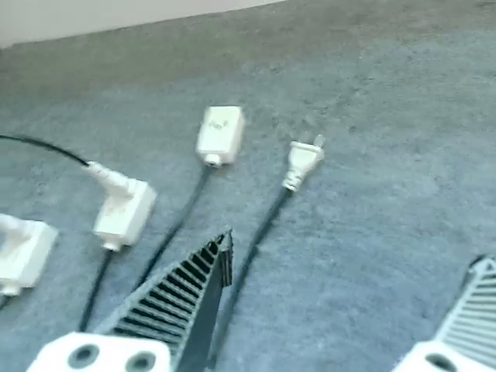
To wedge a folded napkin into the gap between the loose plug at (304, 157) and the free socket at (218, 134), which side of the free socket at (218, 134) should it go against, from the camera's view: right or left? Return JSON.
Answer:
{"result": "right"}
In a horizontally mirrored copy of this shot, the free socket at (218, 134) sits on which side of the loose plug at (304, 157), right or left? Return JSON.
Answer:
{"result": "right"}
